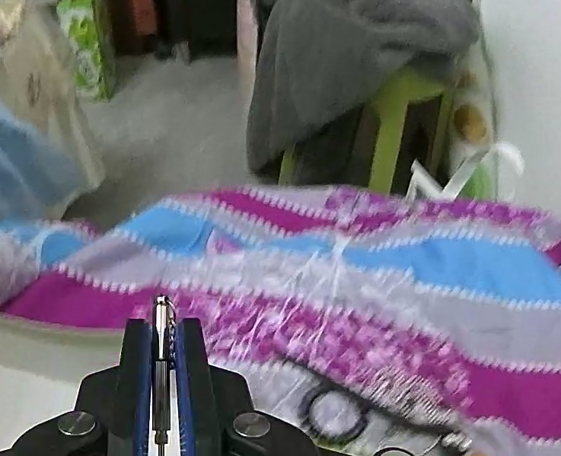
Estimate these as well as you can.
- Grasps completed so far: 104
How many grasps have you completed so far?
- 104 grasps
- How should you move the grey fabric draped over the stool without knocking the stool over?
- Pinch a fold of the fabric and lift it gently upward, rather than dragging it sideways.
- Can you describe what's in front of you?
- I see a bed-like surface covered in purple, blue and grey striped fabric with some small dark items on it, and behind it a green stool with grey fabric draped over it, while my gripper holds a slim metallic pen-like object.
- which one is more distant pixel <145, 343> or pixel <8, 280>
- Pixel <8, 280>
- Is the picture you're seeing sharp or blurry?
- It's rather soft and blurry, especially in the background.
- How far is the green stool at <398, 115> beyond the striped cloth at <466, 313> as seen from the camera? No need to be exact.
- 13 in
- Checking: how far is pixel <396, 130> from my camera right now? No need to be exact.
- 29 in
